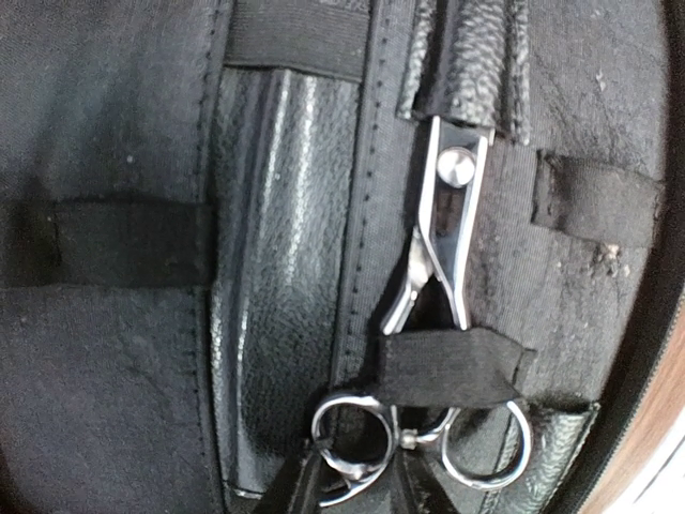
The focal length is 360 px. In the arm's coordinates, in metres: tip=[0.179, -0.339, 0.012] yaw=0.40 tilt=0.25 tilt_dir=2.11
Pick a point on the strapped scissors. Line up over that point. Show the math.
Strapped scissors: at (457, 150)
Going straight down, the gripper lands at: (355, 454)
Error right in the picture: about 0.021 m
Error up in the picture: about 0.080 m
Picture right, in the arm's axes = (cos(yaw), sin(yaw)) = (cos(0.40), sin(0.40)) = (0.921, 0.389)
Picture up, in the arm's axes = (-sin(yaw), cos(yaw)) = (-0.389, 0.921)
Move = error right * picture right + error up * picture up = 0.021 * (0.921, 0.389) + 0.080 * (-0.389, 0.921) = (-0.012, 0.082) m
Target = tip + move = (0.179, -0.339) + (-0.012, 0.082) = (0.167, -0.257) m
Distance to move = sqrt((-0.012)^2 + 0.082^2) = 0.083 m
Lined up already (within 0.02 m)? 0.083 >= 0.02, so no
